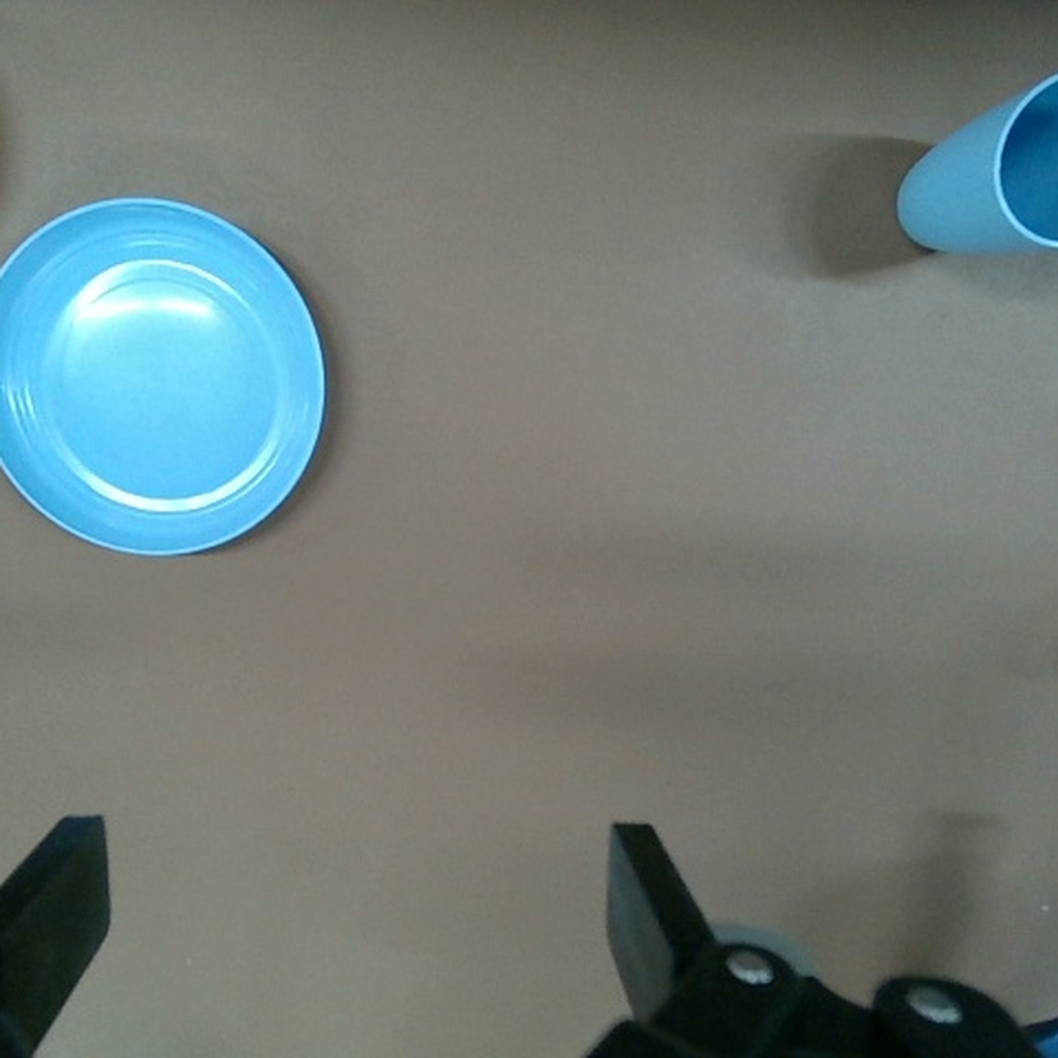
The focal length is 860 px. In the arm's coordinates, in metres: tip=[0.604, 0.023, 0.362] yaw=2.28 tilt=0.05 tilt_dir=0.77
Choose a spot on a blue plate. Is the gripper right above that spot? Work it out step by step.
Blue plate: pixel (146, 375)
Where the gripper would land: (396, 529)
Gap right in the image ≈ -0.145 m
Gap up in the image ≈ 0.094 m
Image right, in the arm's axes = (cos(yaw), sin(yaw)) = (cos(2.28), sin(2.28)) = (-0.651, 0.759)
Image up, in the arm's axes = (-sin(yaw), cos(yaw)) = (-0.759, -0.651)
Move = gap right × image right + gap up × image up = -0.145 × (-0.651, 0.759) + 0.094 × (-0.759, -0.651) = (0.023, -0.171) m
Goal = tip + move = (0.604, 0.023) + (0.023, -0.171) = (0.627, -0.148) m
Length of the move = √(0.023² + (-0.171)²) = 0.173 m
Lined up (within 0.02 m)? 0.173 ≥ 0.02, so no
